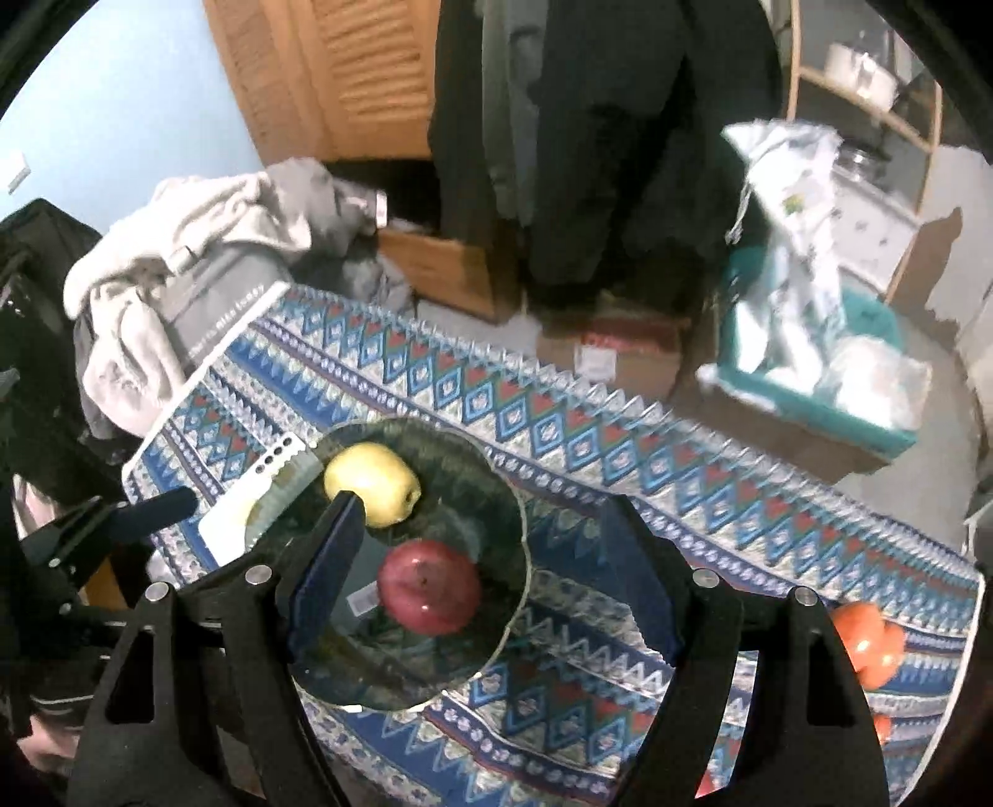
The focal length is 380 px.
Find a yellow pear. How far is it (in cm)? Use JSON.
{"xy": [367, 469], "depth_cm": 29.3}
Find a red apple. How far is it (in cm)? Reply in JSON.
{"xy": [429, 584], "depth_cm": 22.9}
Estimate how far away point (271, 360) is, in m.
0.44
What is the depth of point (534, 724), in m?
0.19
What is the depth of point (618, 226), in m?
0.50
